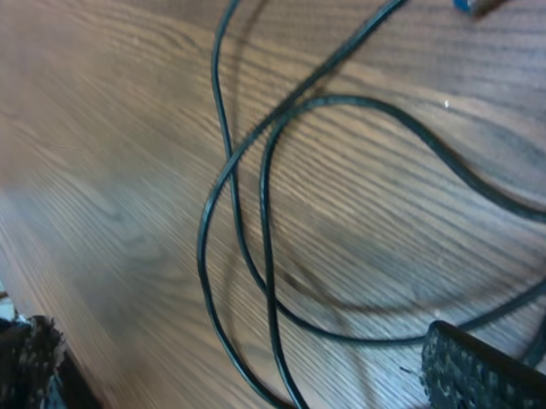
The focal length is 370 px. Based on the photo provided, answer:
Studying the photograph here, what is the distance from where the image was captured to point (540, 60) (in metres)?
0.138

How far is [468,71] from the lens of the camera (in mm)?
151

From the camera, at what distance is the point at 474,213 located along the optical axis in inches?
6.05

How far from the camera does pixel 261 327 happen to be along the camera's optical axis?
225mm

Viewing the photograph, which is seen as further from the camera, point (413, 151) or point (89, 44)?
point (89, 44)

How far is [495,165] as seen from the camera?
148 millimetres

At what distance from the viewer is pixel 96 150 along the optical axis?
32.9 centimetres

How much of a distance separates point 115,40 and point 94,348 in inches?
11.56

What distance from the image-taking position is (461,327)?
159 mm

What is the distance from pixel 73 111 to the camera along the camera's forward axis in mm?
352

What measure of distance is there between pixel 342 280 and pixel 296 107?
3.67 inches

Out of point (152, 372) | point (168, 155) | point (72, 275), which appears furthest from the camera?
point (72, 275)

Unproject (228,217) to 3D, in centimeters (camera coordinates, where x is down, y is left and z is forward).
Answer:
(0.8, 2.9, 23.4)

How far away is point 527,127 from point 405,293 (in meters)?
0.082

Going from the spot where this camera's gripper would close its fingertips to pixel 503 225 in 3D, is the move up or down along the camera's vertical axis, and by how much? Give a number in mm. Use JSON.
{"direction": "up", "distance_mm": 26}

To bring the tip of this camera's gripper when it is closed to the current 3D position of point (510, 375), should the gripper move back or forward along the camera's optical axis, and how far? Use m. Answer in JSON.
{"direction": "back", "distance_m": 0.024}

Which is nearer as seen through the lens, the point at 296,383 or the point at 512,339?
the point at 512,339

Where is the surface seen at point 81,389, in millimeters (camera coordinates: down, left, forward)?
(196, 204, 376)

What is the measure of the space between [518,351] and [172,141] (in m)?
0.226

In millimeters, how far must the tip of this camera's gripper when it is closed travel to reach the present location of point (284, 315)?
122

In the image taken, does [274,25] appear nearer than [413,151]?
No

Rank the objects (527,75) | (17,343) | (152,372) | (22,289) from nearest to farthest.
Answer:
(17,343) < (527,75) < (152,372) < (22,289)

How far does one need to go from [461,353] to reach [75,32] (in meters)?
0.395

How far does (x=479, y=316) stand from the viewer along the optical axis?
0.507 feet

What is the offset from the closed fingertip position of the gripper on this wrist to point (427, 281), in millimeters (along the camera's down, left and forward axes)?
(-1, -74, 72)

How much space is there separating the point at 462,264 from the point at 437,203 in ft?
0.087

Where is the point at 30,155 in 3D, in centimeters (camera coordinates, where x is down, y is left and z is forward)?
(-6.1, 29.8, 43.0)
